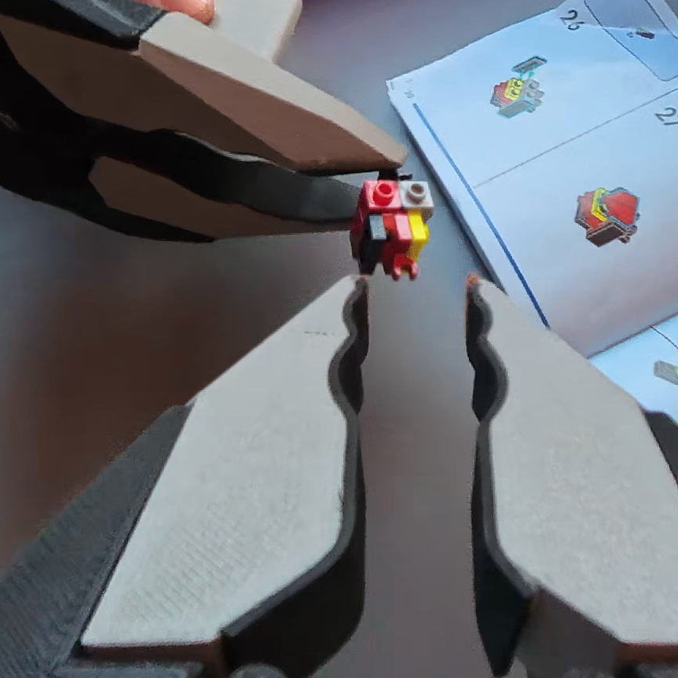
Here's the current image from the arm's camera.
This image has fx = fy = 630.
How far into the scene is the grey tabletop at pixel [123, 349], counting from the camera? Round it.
10 inches.
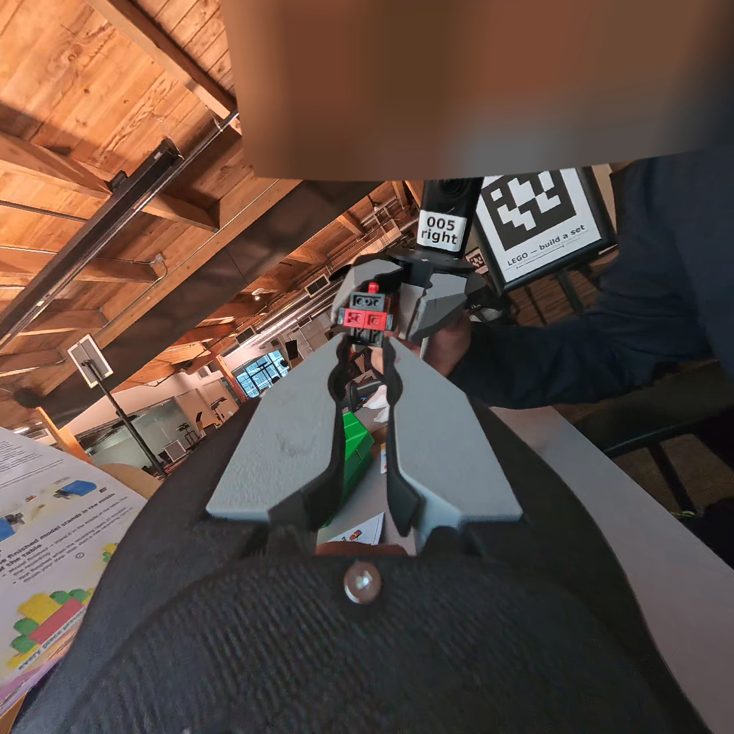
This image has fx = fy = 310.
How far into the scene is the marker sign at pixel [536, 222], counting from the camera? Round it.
27 inches.
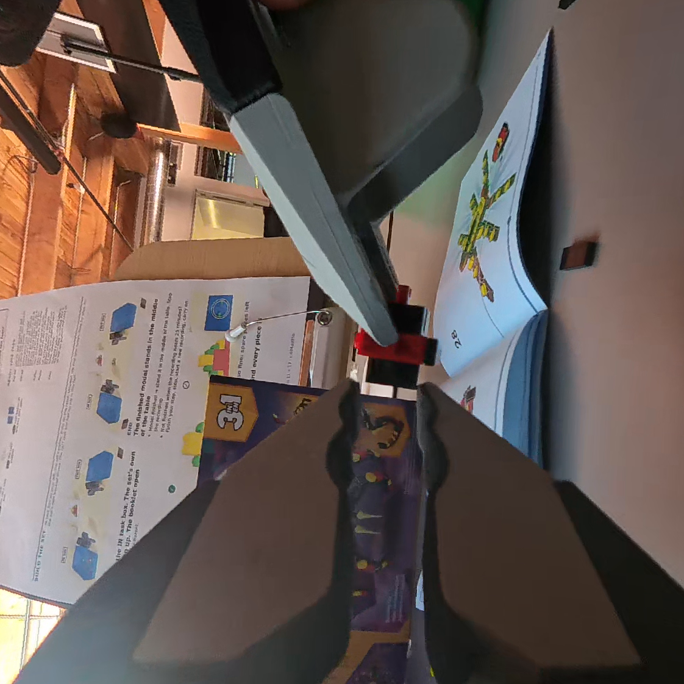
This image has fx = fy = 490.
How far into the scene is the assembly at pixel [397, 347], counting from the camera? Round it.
6 inches.
